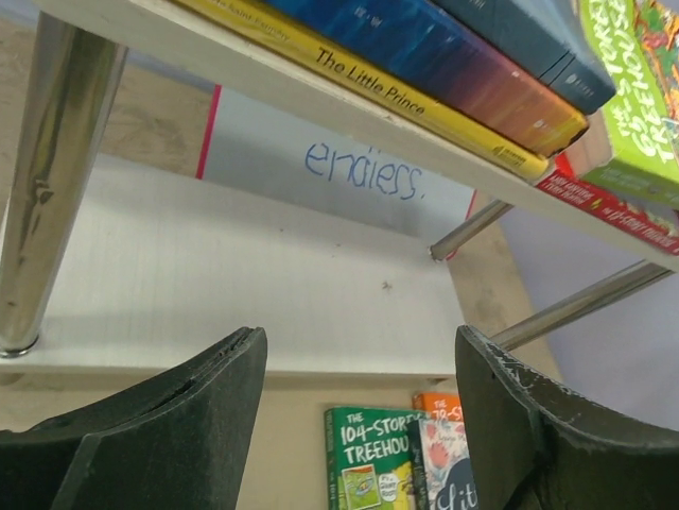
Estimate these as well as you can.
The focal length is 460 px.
If a scanner read this picture from top to bottom, which of the chrome leg @ <77, 58> or the floral book @ <444, 475> would get scanned first? the chrome leg
In a left-right mirrored copy of the photo, which side of the yellow book @ <503, 154> is the chrome leg @ <77, 58> on, left or right? right
To make 'the floral book @ <444, 475> is ___ the camera than the chrome leg @ <77, 58>' true, which would you put in the blank, farther from or closer to? farther from
A robot reported the floral book @ <444, 475> as the more distant object compared with the yellow book @ <503, 154>. Was that report accurate? yes
Which piece, right or left, would the yellow book @ <503, 154> land in if the picture were sliced top to bottom at a point between the yellow book @ <503, 154> and the chrome leg @ <77, 58>? right
If a second camera were placed far out along the first camera's view direction, facing back at it, which object would it see as closer, the yellow book @ <503, 154> or the chrome leg @ <77, 58>? the yellow book
